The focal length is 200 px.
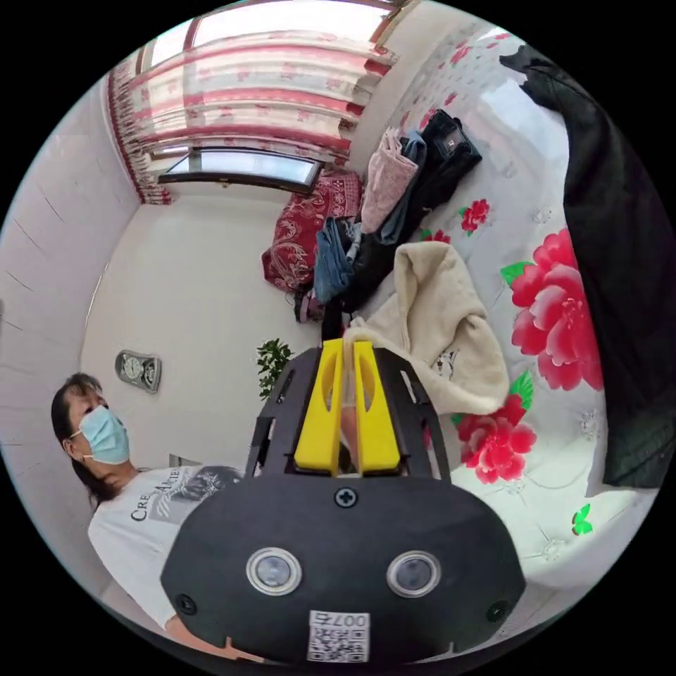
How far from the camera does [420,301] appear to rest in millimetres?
413

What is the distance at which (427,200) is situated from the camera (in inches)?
15.51

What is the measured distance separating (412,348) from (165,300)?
188.6cm

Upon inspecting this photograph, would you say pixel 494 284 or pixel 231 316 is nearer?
pixel 494 284

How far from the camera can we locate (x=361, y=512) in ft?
0.14

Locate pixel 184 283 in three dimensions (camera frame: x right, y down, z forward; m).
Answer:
(-1.343, -0.546, 1.332)

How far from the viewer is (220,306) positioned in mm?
1411

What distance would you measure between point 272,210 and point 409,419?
2.29 metres

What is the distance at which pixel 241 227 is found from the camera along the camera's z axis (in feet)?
5.14

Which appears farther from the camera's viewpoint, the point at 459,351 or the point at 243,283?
the point at 243,283

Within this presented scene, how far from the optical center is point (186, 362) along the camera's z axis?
126.5 cm

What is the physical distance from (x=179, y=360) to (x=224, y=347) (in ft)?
1.31

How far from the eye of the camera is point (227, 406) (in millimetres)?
1322

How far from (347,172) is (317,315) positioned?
126.0 cm

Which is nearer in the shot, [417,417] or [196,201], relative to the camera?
[417,417]

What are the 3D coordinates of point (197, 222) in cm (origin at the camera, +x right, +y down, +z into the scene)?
(-144.8, -125.6, 143.8)

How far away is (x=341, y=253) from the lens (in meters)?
0.70

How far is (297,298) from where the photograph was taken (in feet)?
4.37

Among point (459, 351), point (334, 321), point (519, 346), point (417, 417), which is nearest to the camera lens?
point (417, 417)

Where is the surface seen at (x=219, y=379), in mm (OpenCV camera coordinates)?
(-931, 249, 1332)

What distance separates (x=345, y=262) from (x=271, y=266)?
40.41 inches

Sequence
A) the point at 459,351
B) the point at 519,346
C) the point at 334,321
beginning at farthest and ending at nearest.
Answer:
the point at 334,321 > the point at 459,351 > the point at 519,346

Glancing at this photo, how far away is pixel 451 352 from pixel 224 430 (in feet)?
5.21
